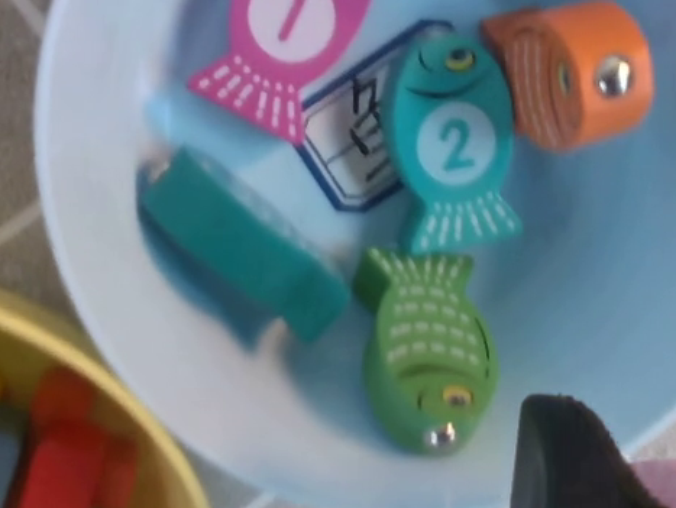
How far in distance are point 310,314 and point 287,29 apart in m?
0.059

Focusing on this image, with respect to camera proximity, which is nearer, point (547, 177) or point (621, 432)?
point (621, 432)

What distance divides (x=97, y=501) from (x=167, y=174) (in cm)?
7.3

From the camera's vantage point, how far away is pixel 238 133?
189 millimetres

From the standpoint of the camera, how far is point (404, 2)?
18.7 centimetres

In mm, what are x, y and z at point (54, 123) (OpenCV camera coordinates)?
(-41, -19, 130)

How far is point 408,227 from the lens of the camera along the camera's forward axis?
0.631 ft

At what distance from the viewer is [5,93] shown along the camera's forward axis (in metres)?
0.175

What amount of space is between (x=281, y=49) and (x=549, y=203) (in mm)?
70

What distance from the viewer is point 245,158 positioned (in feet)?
0.625

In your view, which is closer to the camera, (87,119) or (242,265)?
(87,119)

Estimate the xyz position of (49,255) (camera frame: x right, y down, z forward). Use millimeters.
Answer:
(-60, 0, 184)

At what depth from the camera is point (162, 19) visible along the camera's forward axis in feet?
0.570

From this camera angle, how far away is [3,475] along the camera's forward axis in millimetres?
168

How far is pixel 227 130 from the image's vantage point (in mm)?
189

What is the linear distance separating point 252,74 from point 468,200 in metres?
0.052

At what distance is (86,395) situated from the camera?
18.6cm

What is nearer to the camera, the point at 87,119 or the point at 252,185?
the point at 87,119

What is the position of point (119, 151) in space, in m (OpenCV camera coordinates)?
(-0.041, -0.019, 0.168)

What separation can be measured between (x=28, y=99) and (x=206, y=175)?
0.038 meters

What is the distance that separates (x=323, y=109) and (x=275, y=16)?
0.023 metres
